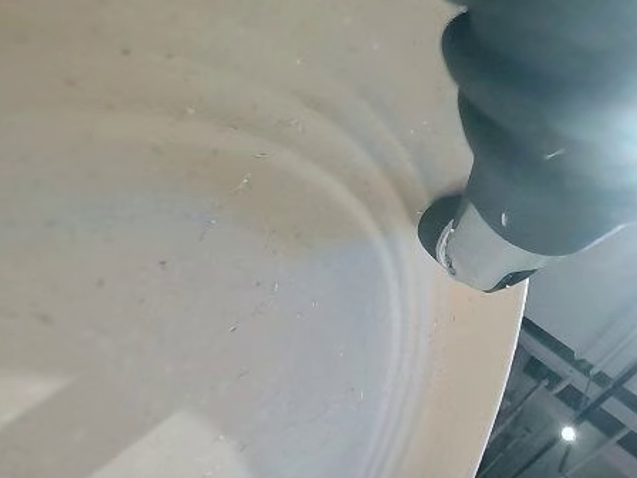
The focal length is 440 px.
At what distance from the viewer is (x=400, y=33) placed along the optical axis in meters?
0.148

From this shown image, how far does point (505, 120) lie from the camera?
0.102 metres

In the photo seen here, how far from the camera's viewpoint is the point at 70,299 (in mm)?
160

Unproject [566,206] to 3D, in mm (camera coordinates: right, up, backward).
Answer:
(70, 9, -118)

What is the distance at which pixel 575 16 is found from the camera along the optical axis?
0.074 meters

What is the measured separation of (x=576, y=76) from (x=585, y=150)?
2.1 centimetres

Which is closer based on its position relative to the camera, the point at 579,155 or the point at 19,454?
the point at 579,155

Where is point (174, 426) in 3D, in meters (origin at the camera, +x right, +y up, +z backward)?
(-0.059, -0.078, -0.196)

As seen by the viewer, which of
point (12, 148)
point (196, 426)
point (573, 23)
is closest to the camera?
point (573, 23)

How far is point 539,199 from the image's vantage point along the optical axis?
12.1 cm

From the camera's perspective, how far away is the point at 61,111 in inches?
5.32

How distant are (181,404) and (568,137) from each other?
17.8cm

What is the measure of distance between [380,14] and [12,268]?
0.450 feet

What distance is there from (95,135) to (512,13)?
0.395 feet

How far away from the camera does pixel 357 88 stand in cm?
16.0

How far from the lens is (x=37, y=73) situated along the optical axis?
0.128 metres

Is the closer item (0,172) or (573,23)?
(573,23)

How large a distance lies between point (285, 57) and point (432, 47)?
2.04 inches

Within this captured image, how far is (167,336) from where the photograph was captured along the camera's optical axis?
0.605ft

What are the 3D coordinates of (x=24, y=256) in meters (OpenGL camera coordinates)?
(-0.087, -0.005, -0.147)

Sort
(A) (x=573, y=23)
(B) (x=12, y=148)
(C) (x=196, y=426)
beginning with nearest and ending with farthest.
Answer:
1. (A) (x=573, y=23)
2. (B) (x=12, y=148)
3. (C) (x=196, y=426)

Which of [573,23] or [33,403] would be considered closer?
[573,23]
